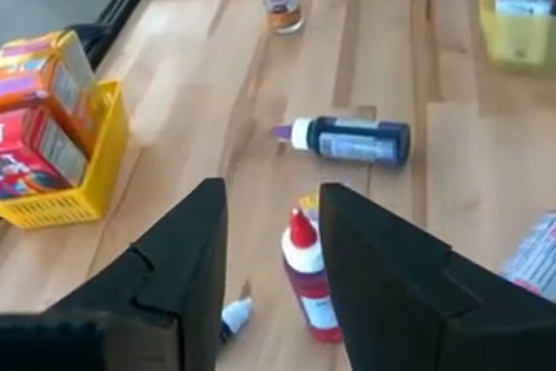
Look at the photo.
[INFO] fingertip-to-small bottle near 358,139 distance: 34.6 centimeters
